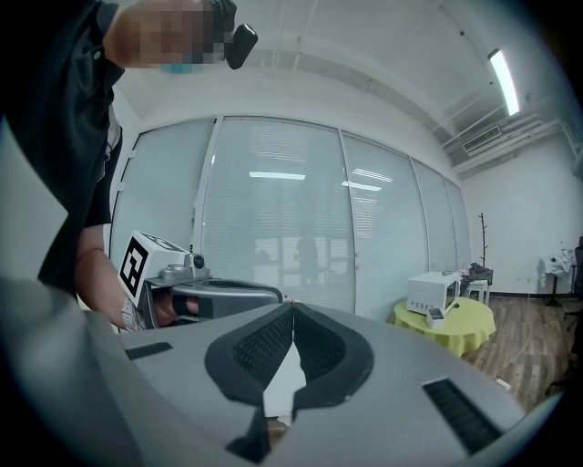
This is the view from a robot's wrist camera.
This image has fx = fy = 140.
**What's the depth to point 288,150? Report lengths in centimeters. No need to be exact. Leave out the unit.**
96

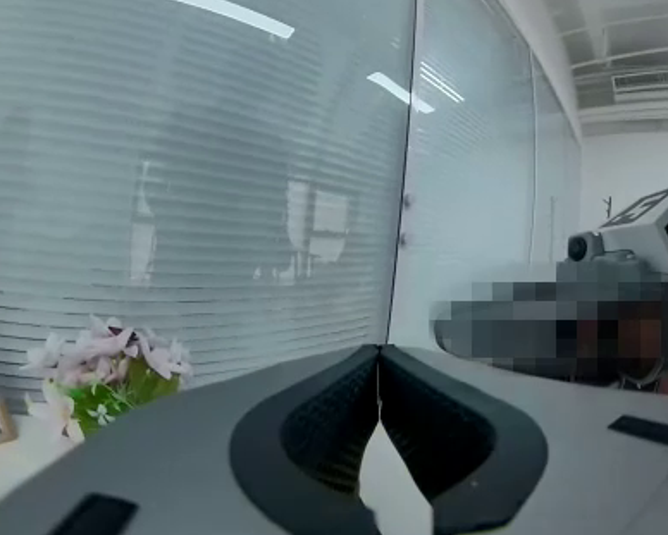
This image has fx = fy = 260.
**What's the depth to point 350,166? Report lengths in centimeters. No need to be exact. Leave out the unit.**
49

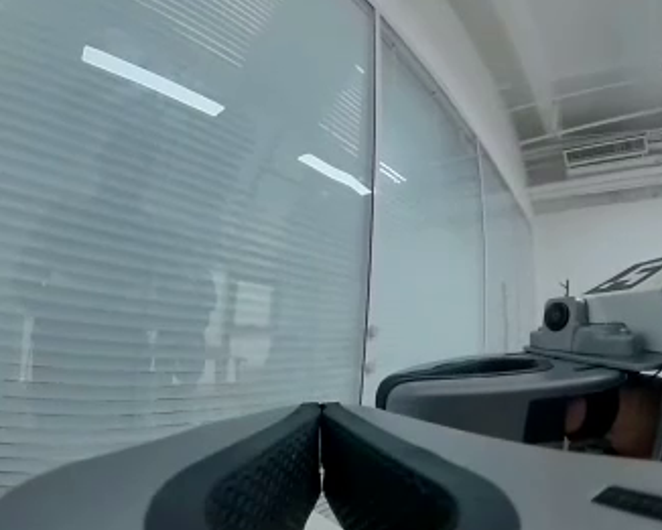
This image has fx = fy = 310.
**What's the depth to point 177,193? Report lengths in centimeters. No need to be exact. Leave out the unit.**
45

